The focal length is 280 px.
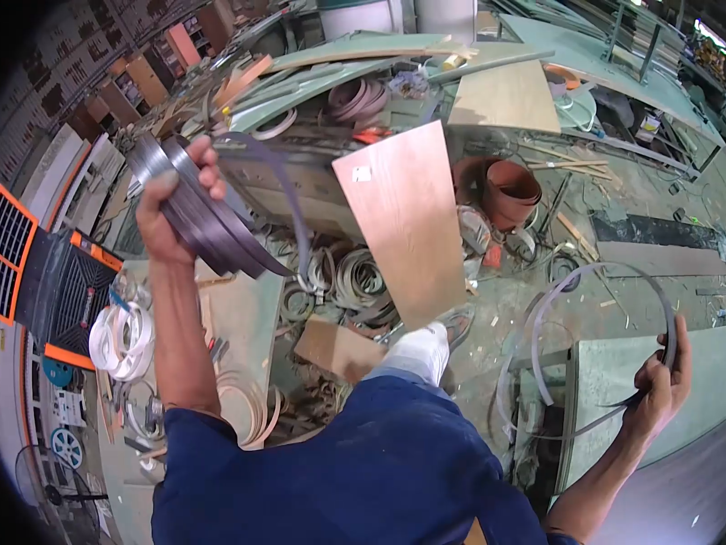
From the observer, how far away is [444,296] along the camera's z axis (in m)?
1.26

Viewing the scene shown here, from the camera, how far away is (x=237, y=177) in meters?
1.30

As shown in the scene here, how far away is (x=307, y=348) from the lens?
4.532ft

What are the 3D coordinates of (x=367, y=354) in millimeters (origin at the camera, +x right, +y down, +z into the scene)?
(18, 376, 1248)

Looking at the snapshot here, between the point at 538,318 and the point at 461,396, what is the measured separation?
0.75 metres

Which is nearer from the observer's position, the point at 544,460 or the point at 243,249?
the point at 243,249

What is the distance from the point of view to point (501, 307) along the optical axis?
1.34m

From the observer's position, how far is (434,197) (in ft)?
2.97

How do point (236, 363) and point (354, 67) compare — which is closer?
point (354, 67)

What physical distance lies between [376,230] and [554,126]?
671 millimetres

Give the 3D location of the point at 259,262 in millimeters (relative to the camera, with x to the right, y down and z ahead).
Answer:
(-143, -14, 371)

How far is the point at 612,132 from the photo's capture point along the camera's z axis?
1364 millimetres

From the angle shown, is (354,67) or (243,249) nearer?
(243,249)

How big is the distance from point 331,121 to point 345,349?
0.98 metres

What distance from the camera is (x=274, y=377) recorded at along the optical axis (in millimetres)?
1430

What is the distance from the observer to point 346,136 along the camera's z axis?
33.59 inches

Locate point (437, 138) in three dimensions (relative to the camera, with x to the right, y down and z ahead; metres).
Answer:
(0.216, -0.404, 0.755)

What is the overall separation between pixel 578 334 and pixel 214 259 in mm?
1661

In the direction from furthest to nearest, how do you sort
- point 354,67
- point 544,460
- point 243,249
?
point 544,460 → point 354,67 → point 243,249

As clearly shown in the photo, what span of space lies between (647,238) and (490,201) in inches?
49.72

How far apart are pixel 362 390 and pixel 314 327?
2.929 feet

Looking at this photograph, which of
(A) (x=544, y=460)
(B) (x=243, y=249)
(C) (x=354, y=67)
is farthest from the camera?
(A) (x=544, y=460)

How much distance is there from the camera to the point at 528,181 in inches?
47.64
